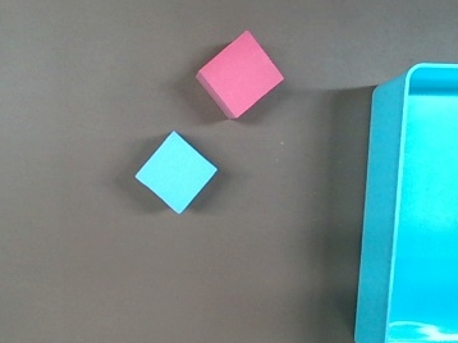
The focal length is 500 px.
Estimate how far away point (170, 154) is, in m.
0.49
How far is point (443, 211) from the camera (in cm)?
55.8
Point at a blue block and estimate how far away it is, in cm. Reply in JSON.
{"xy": [177, 172], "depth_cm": 48.9}
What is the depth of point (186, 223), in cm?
56.0
